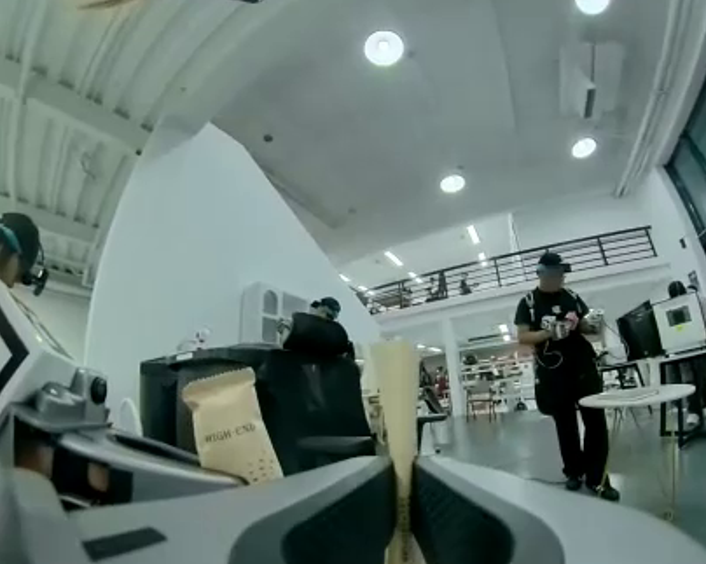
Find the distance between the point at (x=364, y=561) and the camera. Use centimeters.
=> From where the picture was taken, the point at (x=364, y=561) is about 6.4 centimeters away.
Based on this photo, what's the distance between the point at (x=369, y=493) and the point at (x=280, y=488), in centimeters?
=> The actual distance between the point at (x=369, y=493) and the point at (x=280, y=488) is close to 3.1 centimeters.
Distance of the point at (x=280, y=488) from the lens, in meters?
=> Relative to the camera, the point at (x=280, y=488) sits at a depth of 0.069 meters.
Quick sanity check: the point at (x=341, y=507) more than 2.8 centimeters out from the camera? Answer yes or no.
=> yes
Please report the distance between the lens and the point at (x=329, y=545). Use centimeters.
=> In camera coordinates, the point at (x=329, y=545) has a depth of 5.6 centimeters.
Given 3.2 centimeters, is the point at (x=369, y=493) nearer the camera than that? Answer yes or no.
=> no
